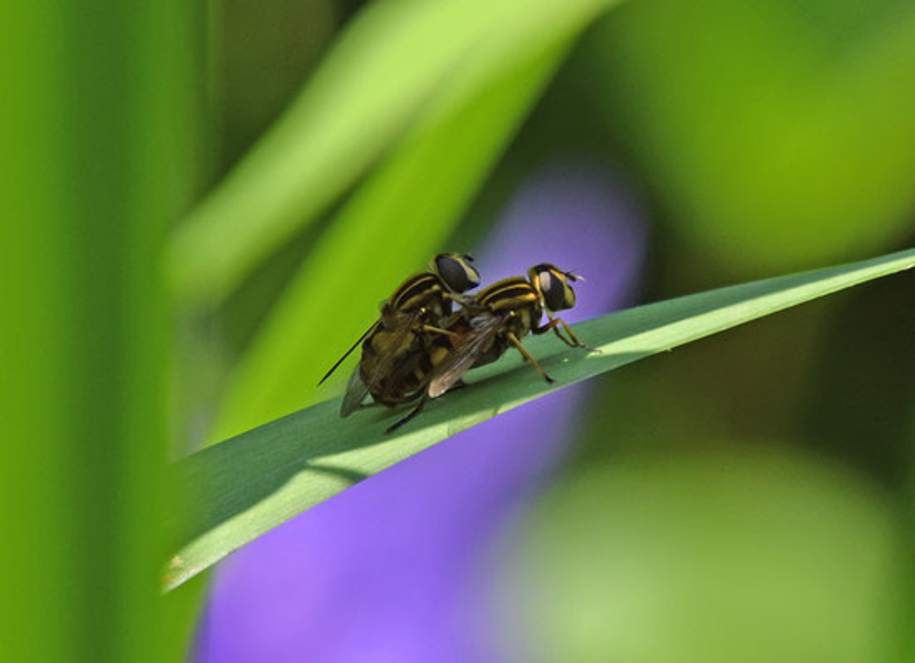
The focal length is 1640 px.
Operator: what is distance of the mating hoverfly pair to the camera
Robot: Approximately 0.093 m.
Operator: Along the viewing direction, how far away is the striped hoverfly at (493, 332)?
Robot: Approximately 0.093 m.
Operator: Check: the spot at (577, 564) nearer than 0.28 m to camera? Write 1 for yes and 0 for no.
Robot: 1
Operator: Judging from the image, how far is the mating hoverfly pair at (451, 333) from the spot at (154, 221)?
Robot: Approximately 0.050 m.
Operator: What margin of depth does the spot at (332, 300) have over the spot at (123, 415)?
Robot: Approximately 0.070 m.
Operator: i need the depth for the spot at (154, 221)
Robot: Approximately 0.044 m.
Operator: Work out how far the spot at (332, 300) is from the striped hoverfly at (493, 332).
Robot: Approximately 0.024 m.
